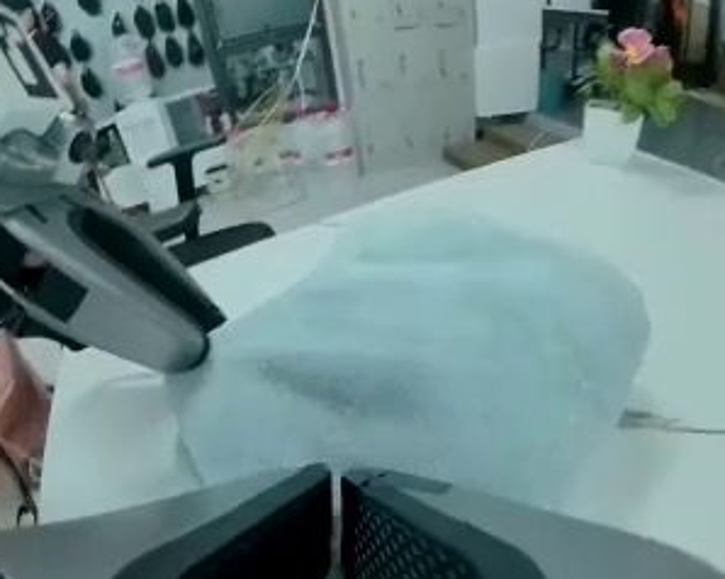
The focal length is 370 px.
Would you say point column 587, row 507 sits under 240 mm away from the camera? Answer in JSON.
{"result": true}
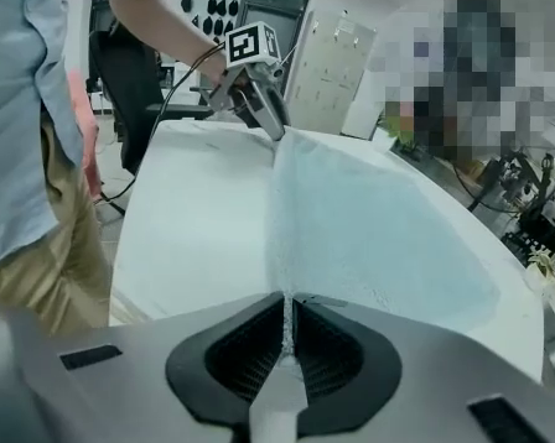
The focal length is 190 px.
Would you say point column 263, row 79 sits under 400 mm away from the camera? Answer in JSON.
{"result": true}
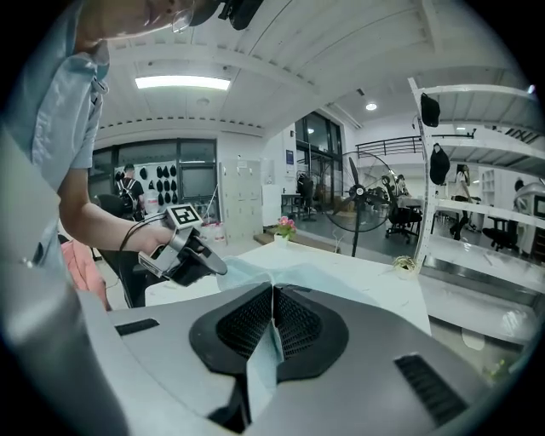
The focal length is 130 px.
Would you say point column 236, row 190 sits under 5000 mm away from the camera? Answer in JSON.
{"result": true}
